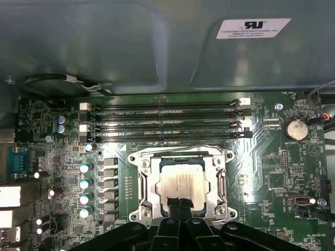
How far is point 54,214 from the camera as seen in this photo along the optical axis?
0.656ft

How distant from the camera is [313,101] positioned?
20.7 cm

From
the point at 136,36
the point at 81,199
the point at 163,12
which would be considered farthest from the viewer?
the point at 81,199

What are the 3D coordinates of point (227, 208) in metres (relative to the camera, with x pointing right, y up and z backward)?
(0.058, -0.077, -0.196)

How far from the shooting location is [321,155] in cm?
20.5

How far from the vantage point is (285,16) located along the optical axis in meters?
0.090

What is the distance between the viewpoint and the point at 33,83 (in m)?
0.160

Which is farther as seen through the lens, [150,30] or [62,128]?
[62,128]

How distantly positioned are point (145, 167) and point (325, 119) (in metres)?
0.173

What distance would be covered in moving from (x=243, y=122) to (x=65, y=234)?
0.200 m

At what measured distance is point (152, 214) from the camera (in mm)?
195

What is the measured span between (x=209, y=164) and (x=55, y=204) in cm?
15.4

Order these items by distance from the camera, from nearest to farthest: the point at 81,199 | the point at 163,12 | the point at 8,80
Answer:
the point at 163,12 → the point at 8,80 → the point at 81,199

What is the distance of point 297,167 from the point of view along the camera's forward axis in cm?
20.4

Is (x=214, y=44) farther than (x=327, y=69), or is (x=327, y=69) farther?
(x=327, y=69)

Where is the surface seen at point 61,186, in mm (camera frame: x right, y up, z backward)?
(-104, -57, -202)

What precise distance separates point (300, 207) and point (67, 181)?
8.96 inches

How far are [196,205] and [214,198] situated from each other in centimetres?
1.9

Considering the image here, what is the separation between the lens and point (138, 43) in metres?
0.114

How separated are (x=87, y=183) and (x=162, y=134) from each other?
85 mm

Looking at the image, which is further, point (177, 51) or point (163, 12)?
point (177, 51)

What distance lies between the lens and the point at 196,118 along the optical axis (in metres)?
0.205

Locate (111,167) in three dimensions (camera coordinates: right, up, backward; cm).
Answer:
(-5.4, -3.8, -20.3)
